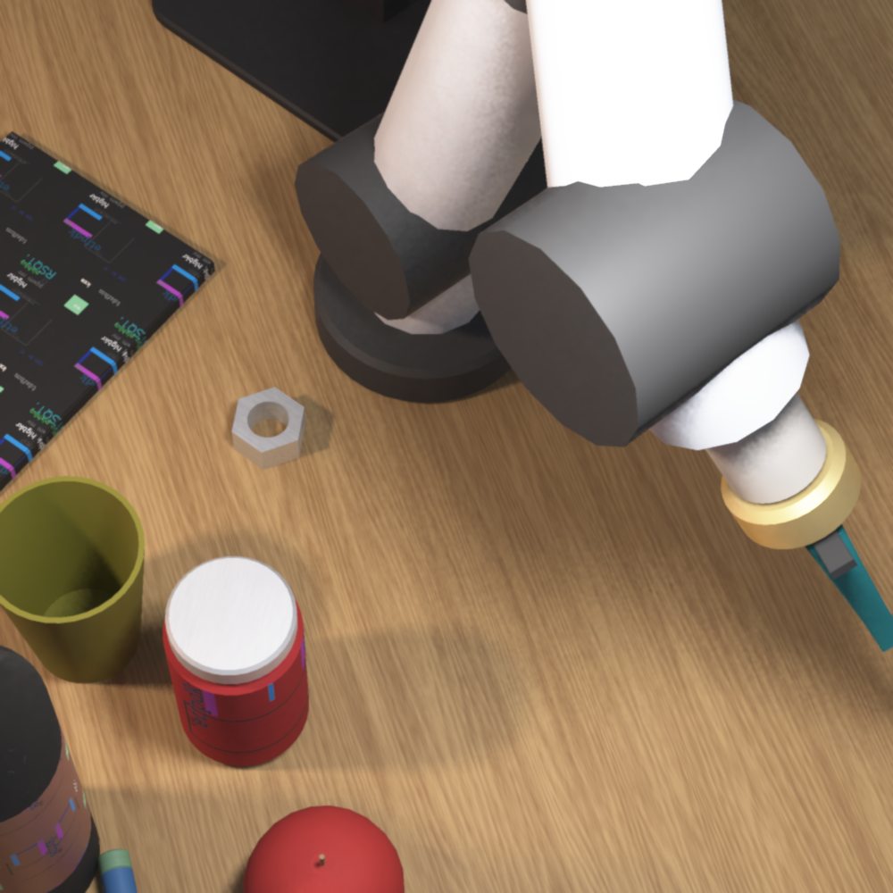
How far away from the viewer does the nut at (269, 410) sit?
47.3 inches
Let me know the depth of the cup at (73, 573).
44.6 inches
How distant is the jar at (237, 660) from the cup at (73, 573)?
6.8 inches
